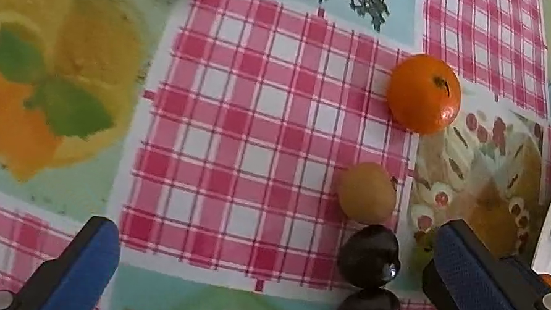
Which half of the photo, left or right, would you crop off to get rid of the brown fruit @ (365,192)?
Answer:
Right.
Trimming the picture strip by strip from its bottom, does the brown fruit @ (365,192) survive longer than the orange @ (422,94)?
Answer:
No.
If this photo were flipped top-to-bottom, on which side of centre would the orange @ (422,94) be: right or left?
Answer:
Right.
